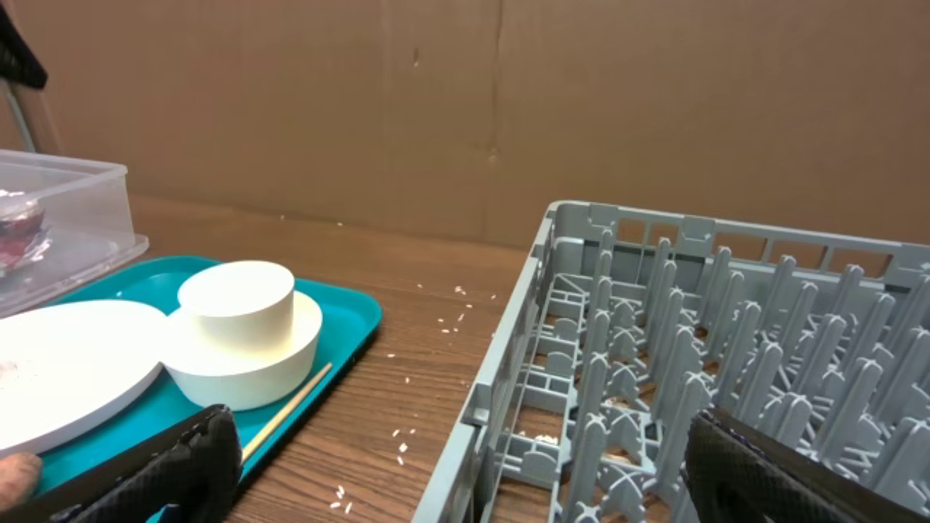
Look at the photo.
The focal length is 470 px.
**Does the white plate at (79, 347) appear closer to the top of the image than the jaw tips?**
yes

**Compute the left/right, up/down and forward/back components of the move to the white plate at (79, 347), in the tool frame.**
left by 32.4 cm, down by 16.0 cm, forward by 25.3 cm

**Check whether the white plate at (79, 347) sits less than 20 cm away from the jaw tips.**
no

